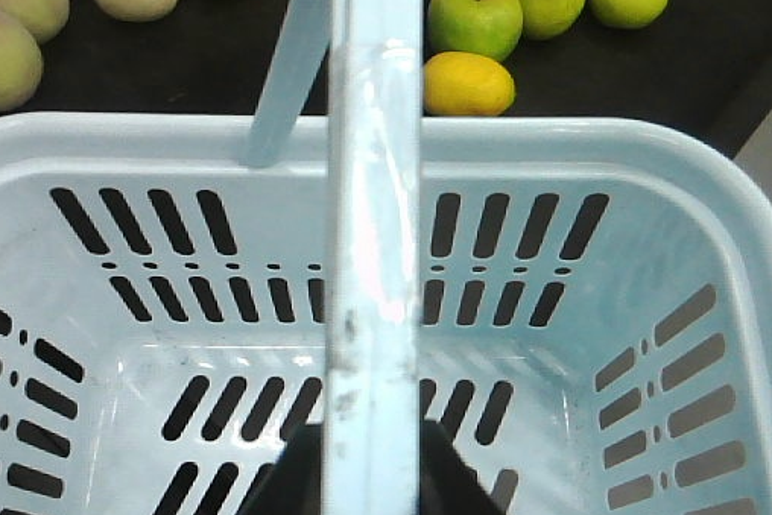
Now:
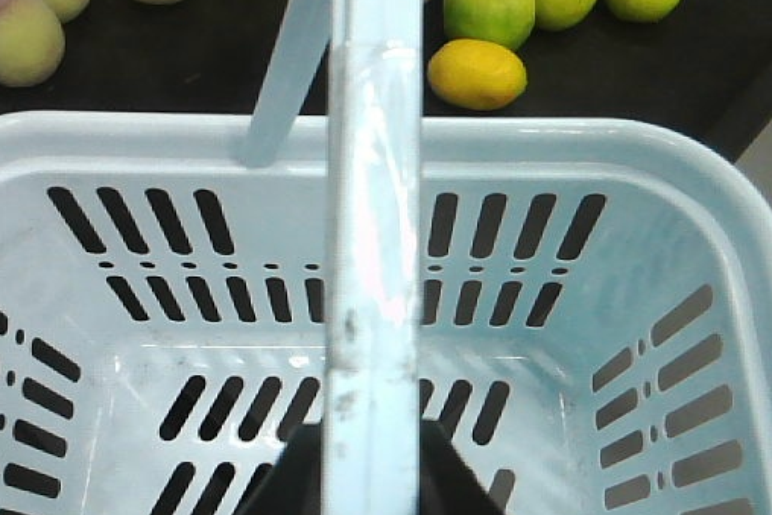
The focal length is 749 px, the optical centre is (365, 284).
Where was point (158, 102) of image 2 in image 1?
hidden
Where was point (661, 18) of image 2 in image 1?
[649, 24]
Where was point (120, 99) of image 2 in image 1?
hidden
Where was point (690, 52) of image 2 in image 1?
[678, 57]
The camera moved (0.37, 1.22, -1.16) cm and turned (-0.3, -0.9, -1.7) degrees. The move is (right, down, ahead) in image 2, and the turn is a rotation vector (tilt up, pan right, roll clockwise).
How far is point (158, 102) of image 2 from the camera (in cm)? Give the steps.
Same point in image 1: hidden, so can't triangulate
Estimated depth ≈ 62.1 cm
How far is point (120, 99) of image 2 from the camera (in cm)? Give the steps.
Same point in image 1: hidden, so can't triangulate
Estimated depth ≈ 62.2 cm
